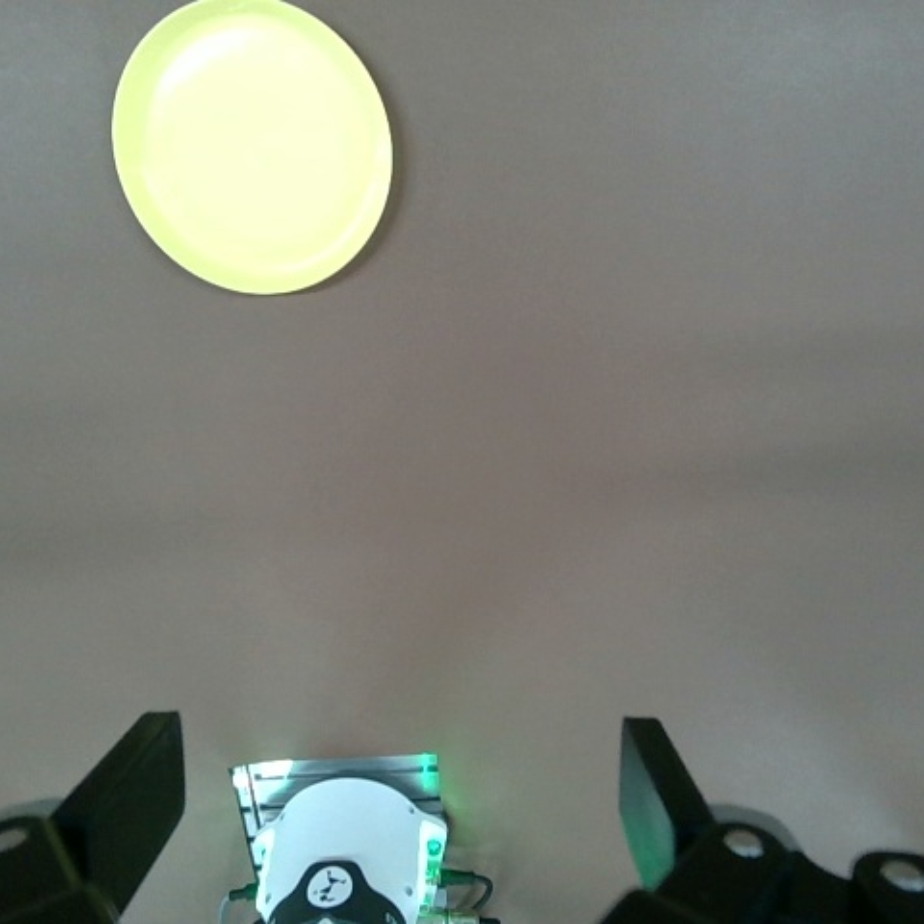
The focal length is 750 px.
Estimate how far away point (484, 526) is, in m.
0.622
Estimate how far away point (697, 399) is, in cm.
58.5
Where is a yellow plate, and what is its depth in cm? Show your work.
Location: (251, 129)
Edges: (114, 147), (391, 147)
Size in the image = 391 − 114 = 277 px
Real size ≈ 18.6 cm
Distance = focal length × real size ÷ size in the image = 750 × 18.6 ÷ 277 = 50.4 cm
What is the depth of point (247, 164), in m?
0.511
